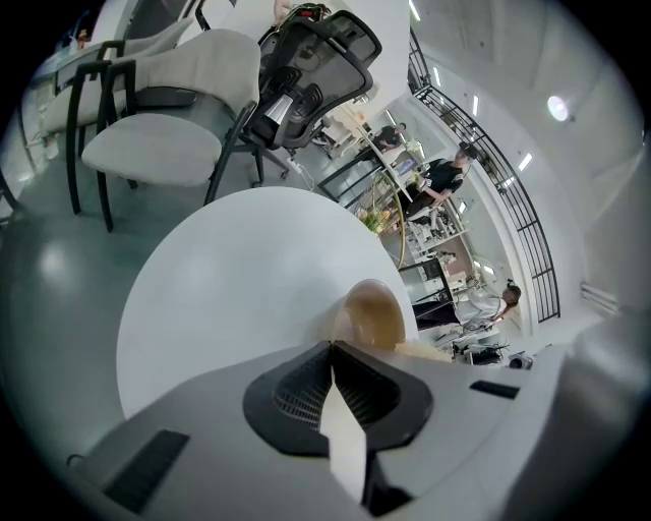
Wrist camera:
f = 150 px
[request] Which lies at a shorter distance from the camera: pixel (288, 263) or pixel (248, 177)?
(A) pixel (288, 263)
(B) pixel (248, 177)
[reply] A
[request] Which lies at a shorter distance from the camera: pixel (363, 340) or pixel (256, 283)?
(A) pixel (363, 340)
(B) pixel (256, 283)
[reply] B
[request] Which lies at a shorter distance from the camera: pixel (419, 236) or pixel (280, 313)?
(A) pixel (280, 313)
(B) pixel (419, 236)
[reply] A
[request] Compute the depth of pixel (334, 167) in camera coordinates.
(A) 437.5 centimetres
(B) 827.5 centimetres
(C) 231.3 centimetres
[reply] C
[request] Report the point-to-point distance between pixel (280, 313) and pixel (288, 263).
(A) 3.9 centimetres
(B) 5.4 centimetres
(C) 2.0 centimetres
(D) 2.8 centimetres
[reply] B
